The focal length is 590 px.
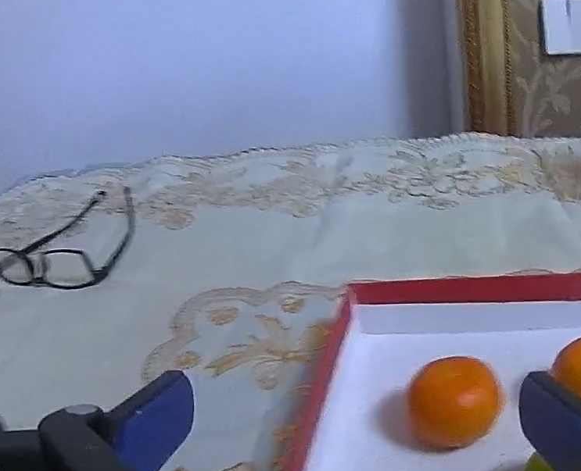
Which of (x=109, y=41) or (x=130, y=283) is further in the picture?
(x=109, y=41)

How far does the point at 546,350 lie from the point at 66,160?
0.903m

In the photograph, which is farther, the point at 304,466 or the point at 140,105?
the point at 140,105

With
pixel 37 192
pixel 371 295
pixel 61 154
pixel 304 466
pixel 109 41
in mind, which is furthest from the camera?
pixel 61 154

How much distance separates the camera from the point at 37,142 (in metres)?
0.973

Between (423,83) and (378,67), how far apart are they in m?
0.079

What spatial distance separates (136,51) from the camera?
2.977ft

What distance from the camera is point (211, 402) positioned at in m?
0.309

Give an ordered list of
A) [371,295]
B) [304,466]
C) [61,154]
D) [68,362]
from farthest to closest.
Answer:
[61,154] > [68,362] > [371,295] > [304,466]

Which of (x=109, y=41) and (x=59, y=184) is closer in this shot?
(x=59, y=184)

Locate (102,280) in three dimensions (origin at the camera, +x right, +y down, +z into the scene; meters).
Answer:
(-0.154, 0.036, 0.460)

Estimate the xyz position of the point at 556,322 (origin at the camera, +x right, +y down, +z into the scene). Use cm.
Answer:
(15.0, 5.0, 30.5)

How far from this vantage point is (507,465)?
231 millimetres

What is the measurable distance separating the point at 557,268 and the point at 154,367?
27.2 centimetres

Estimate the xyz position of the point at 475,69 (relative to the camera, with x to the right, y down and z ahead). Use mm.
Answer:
(268, -246, 804)

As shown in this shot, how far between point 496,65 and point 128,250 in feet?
1.959

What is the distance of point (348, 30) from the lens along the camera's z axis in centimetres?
88.5

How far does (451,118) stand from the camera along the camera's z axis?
3.027 feet

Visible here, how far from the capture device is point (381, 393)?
292mm

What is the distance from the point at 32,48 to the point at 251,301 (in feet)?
2.484

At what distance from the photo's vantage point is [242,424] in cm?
29.0

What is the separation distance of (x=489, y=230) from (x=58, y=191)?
0.517 meters

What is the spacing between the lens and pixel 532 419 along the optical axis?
118 mm
